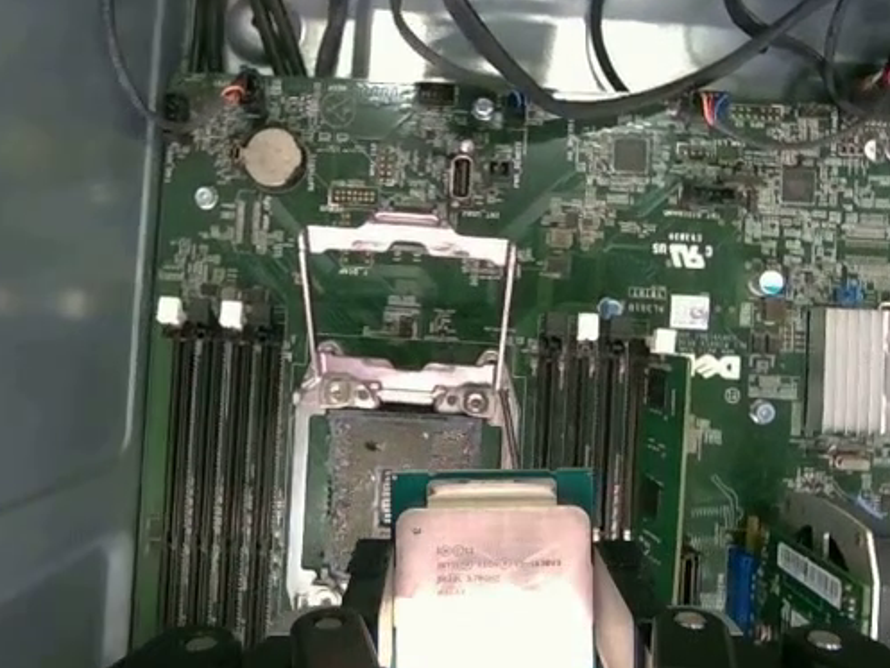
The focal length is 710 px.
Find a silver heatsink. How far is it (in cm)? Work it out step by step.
Location: (883, 364)
Endpoints: (881, 435), (885, 310)
Apparent size = √((885 - 881)² + (435 - 310)²) = 125 px
Actual size ≈ 4.1 cm
Depth = focal length × actual size / apparent size = 710 × 4.1 / 125 = 23.3 cm
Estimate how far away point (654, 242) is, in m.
0.244
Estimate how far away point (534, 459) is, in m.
0.239
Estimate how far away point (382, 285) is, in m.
0.244
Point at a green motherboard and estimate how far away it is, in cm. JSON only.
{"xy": [684, 256], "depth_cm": 24.3}
